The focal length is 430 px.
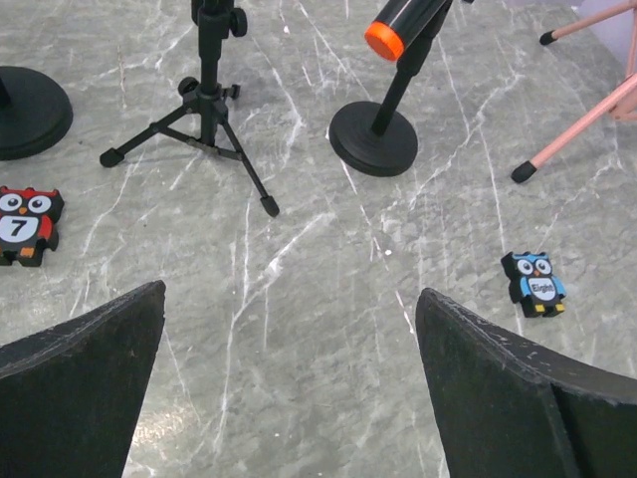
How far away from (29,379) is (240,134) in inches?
17.08

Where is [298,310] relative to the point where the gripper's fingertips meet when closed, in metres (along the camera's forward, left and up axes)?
(0.246, 0.009, -0.047)

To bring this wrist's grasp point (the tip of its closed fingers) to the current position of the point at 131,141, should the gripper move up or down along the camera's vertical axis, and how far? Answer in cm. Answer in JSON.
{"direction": "up", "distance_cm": 11.2}

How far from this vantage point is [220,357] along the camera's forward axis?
0.358 meters

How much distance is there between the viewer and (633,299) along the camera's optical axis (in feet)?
1.636

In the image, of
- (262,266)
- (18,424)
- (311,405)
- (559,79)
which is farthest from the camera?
(559,79)

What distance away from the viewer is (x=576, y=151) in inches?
24.16

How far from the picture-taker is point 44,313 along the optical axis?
0.341 meters

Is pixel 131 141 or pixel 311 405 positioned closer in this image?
pixel 311 405

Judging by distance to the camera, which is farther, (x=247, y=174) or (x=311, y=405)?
(x=247, y=174)

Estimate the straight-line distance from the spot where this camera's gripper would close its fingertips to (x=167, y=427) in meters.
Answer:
0.238

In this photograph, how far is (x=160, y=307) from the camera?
143mm

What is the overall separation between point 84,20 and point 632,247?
73.6 centimetres

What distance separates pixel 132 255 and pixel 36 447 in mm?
328

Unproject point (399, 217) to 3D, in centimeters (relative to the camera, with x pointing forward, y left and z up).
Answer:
(47.7, -8.9, 2.4)

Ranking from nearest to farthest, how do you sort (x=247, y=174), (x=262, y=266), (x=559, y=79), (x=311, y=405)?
(x=311, y=405), (x=262, y=266), (x=247, y=174), (x=559, y=79)

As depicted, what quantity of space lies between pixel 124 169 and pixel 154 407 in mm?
233

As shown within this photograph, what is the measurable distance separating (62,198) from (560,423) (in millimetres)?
436

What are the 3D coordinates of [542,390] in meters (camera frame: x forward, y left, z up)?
(0.069, -0.036, -0.024)

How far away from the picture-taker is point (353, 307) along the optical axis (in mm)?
410

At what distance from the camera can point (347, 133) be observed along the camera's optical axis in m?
0.500

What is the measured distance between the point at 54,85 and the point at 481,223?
1.608ft

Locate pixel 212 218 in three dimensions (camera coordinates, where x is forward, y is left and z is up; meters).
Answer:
(0.422, 0.105, 0.020)

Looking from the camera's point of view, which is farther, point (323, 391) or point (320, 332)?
point (320, 332)

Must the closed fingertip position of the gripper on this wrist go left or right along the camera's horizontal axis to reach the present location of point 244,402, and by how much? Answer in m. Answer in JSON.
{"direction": "left", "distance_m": 0.050}

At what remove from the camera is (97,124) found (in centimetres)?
44.4

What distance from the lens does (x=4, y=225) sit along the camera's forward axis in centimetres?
35.0
